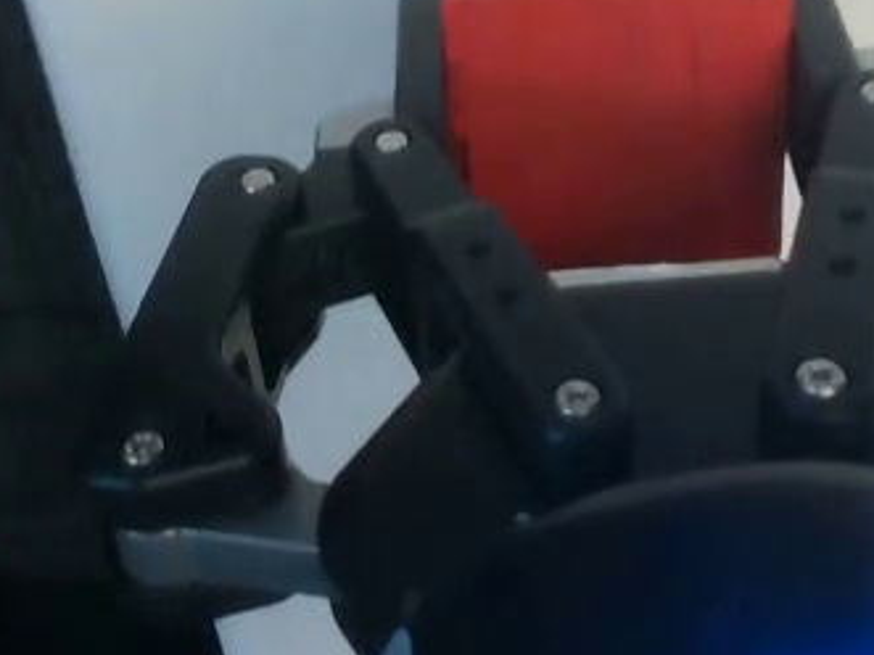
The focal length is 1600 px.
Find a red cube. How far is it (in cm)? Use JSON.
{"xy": [621, 51], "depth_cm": 19.5}
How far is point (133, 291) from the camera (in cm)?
44.0
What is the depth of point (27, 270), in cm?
141.9
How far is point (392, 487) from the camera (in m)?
0.145
